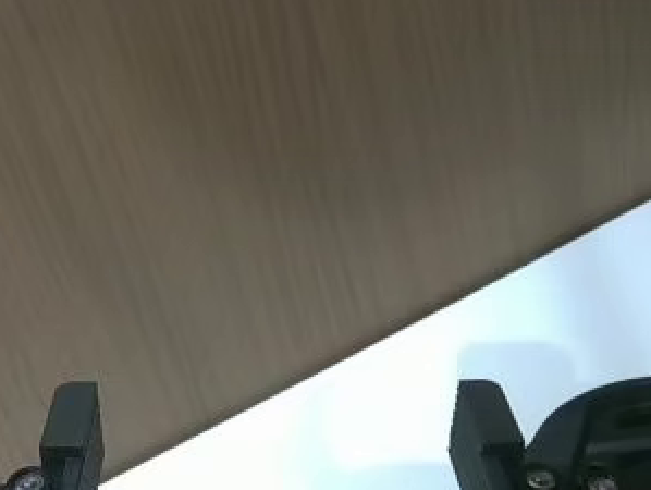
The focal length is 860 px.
(1) From the camera's point of view, which is nearer: the surface at (x=462, y=114) or the surface at (x=497, y=430)?
1) the surface at (x=462, y=114)
2) the surface at (x=497, y=430)
Solution: 2)
(2) I'm trying to tell which is farther from the camera, the surface at (x=90, y=144) or the surface at (x=464, y=22).
1) the surface at (x=464, y=22)
2) the surface at (x=90, y=144)
Solution: 1)
(3) Please determine how far apart the surface at (x=464, y=22) and the surface at (x=462, y=114) are.
1) 4.7 centimeters
2) 7.7 centimeters
Solution: 1)
